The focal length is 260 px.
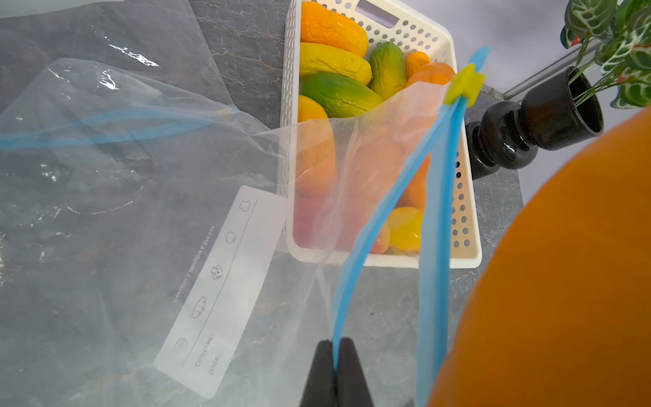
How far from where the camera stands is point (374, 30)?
0.386m

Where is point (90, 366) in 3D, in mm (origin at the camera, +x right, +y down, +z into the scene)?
(-191, 124, 212)

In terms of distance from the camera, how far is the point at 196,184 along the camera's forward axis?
278 millimetres

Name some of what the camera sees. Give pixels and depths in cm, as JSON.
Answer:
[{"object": "zip-top bag", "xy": [114, 219], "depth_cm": 24.1}]

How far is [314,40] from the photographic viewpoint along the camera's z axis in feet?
1.121

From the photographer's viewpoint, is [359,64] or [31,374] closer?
[31,374]

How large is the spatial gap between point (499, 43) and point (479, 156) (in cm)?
25.7

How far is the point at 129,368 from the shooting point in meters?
0.222

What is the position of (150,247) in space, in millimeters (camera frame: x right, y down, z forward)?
(-165, 39, 248)

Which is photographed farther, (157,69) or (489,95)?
(489,95)

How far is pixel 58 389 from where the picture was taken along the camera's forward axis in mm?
202

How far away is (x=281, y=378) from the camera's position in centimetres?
27.0

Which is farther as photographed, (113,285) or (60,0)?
(60,0)

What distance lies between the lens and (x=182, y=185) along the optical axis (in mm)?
272

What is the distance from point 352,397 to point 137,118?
308mm

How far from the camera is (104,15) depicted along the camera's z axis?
27.5 centimetres

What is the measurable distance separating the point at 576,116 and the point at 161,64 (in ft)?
1.600

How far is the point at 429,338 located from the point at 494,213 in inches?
18.76
